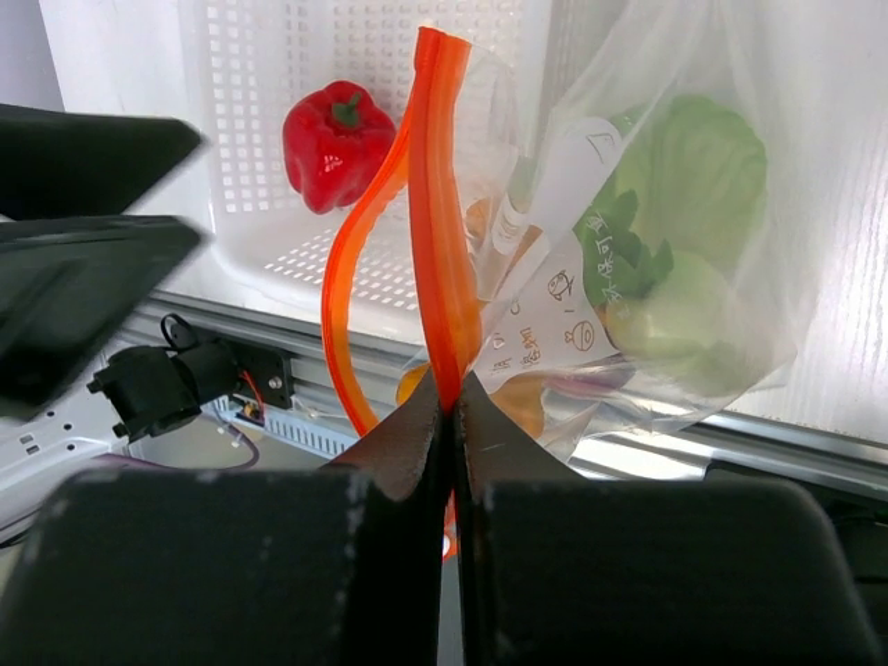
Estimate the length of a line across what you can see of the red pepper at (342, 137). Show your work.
True size ~ 8.3 cm
Endpoints: (290, 182), (377, 108)
Size in pixels = sqrt((377 - 290)**2 + (182 - 108)**2) = 114 px
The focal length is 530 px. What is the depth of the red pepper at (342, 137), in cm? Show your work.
Depth = focal length * true size / size in pixels = 530 * 8.3 / 114 = 38.6 cm
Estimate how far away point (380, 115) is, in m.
0.368
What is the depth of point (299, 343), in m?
0.578
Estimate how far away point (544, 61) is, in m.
0.324
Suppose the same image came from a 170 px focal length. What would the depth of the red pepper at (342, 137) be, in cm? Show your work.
Depth = focal length * true size / size in pixels = 170 * 8.3 / 114 = 12.4 cm
